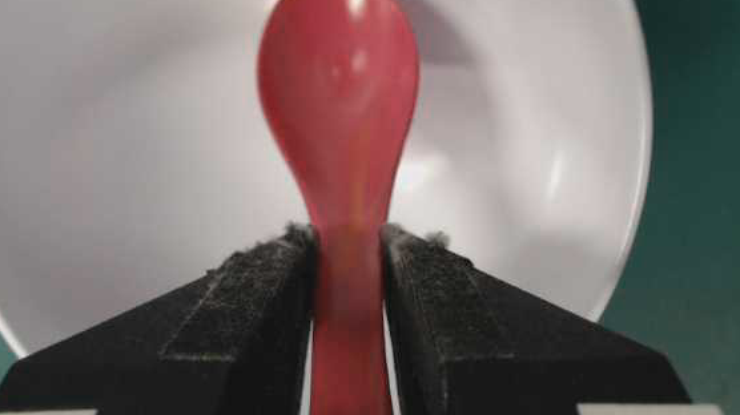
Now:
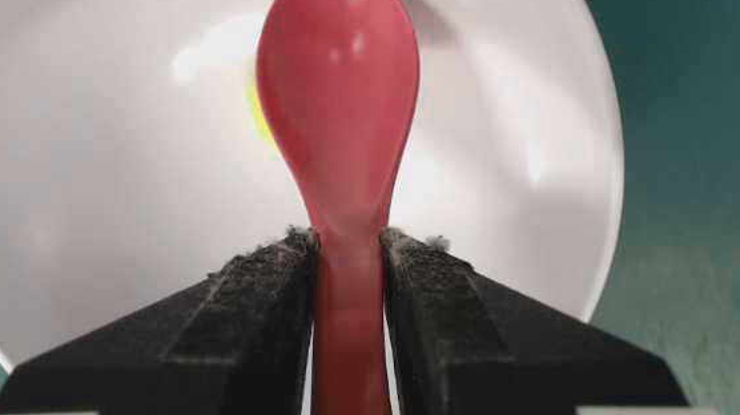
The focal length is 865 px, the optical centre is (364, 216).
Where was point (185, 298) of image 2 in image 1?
on the gripper
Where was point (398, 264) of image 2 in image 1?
on the gripper
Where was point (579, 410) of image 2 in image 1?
on the gripper
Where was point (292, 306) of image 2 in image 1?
on the gripper
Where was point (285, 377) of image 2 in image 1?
on the gripper
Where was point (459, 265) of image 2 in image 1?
on the gripper
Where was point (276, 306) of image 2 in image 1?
on the gripper
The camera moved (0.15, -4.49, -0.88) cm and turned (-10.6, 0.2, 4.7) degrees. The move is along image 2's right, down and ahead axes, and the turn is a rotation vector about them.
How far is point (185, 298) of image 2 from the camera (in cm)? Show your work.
Same point in image 1: it moves with the camera, so can't triangulate
Estimated depth ≈ 10.9 cm
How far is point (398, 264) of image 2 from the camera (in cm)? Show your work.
Same point in image 1: it moves with the camera, so can't triangulate
Estimated depth ≈ 12.9 cm
